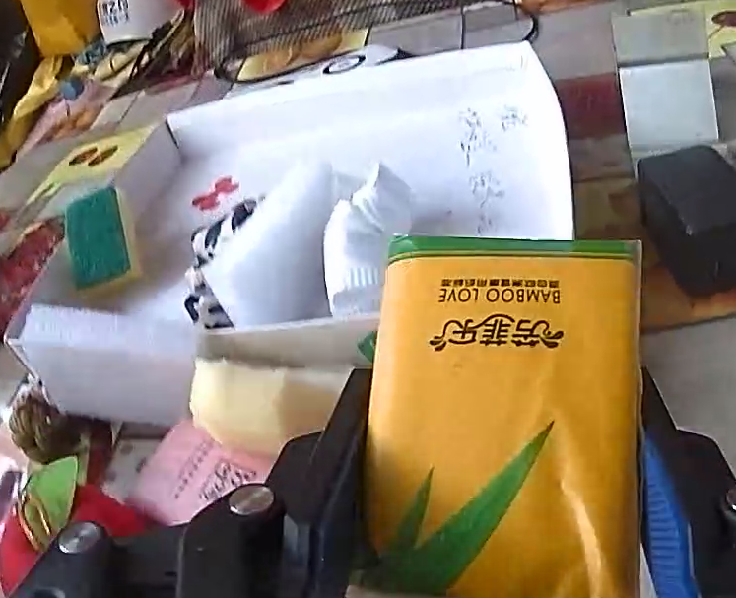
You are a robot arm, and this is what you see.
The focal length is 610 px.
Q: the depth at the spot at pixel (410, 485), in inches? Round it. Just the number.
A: 4
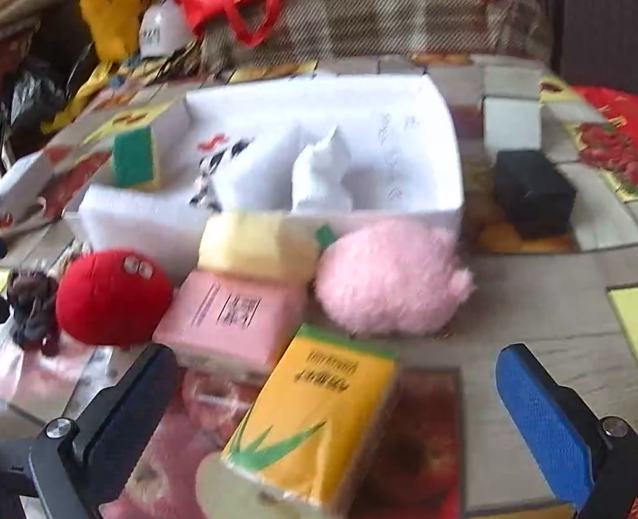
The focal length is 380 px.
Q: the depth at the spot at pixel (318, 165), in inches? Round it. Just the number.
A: 10
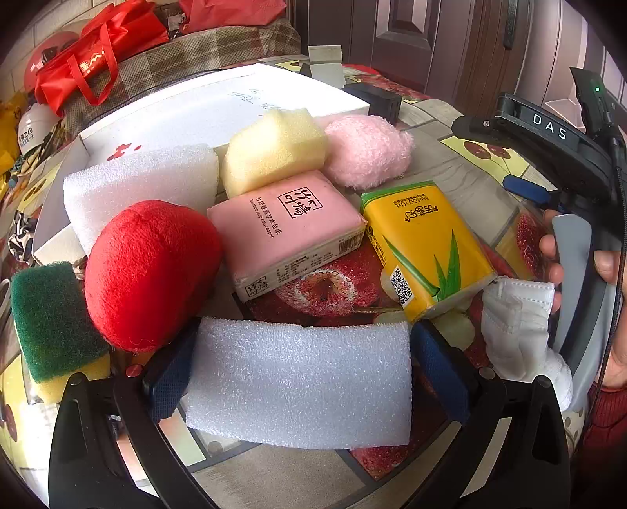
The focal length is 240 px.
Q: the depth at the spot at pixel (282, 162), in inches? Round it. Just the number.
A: 4
